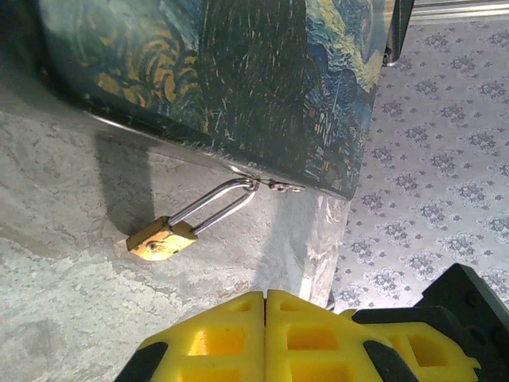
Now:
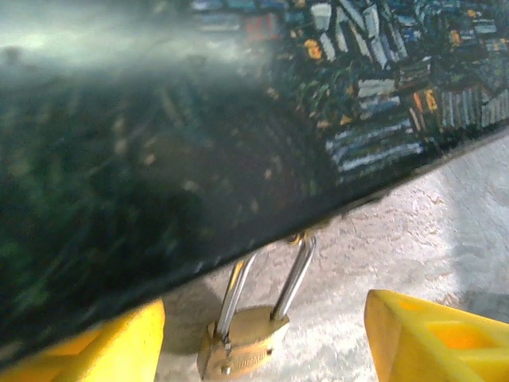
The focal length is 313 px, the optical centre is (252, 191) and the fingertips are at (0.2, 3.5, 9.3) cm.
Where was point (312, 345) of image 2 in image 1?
[179, 268]
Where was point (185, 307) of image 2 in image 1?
[136, 202]
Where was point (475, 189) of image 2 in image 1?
[285, 230]
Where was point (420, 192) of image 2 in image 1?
[264, 214]
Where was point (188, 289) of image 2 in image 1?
[142, 191]
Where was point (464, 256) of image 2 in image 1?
[263, 264]
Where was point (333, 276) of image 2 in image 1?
[207, 234]
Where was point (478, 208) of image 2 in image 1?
[281, 241]
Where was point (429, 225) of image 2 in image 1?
[258, 235]
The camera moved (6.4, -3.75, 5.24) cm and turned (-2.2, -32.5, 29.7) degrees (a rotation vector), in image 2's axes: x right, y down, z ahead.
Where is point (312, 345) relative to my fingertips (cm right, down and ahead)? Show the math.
Same point in image 1: (179, 268)
Lens distortion: small
Corrected for the turn = (179, 268) rotated by (2.2, 32.5, -29.7) degrees = (403, 240)
Parallax in y = 240 − 345 = -105 px
Pixels from centre = 240 − 191 = 49 px
Depth = (focal length × move down − pixels from centre × move ahead) / parallax = (313 × (-3.75) − 49 × 5.24) / (-105) = (-1173.75 − 256.76) / (-105) = -1430.51 / (-105) = 13.6 cm
Right of the camera = (x − centre x) × depth / focal length = (312 − 252) × 13.6 / 313 = 2.6 cm
Down from the camera = (y − centre y) × depth / focal length = (345 − 191) × 13.6 / 313 = 6.7 cm
From the fingertips = (right, down, depth) − fingertips = (2.6, 6.7, 13.6) − (0.2, 3.5, 9.3) = (2.4, 3.2, 4.3) cm
Between the fingers? no
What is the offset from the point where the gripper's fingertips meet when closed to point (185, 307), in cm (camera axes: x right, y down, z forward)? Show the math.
Same point in image 1: (136, 202)
Lens distortion: small
Corrected for the turn = (136, 202) rotated by (2.2, 32.5, -29.7) degrees = (329, 199)
Parallax in x = 329 − 185 = 144 px
Pixels from centre = 329 − 252 = 77 px
Depth = (focal length × move right − pixels from centre × move ahead) / parallax = (313 × 6.4 − 77 × 5.24) / 144 = (2003.2 − 403.48) / 144 = 1599.72 / 144 = 11.1 cm
Right of the camera = (x − centre x) × depth / focal length = (185 − 252) × 11.1 / 313 = -2.4 cm
Down from the camera = (y − centre y) × depth / focal length = (307 − 191) × 11.1 / 313 = 4.1 cm
From the fingertips = (right, down, depth) − fingertips = (-2.4, 4.1, 11.1) − (0.2, 3.5, 9.3) = (-2.6, 0.6, 1.8) cm
Between the fingers? maybe
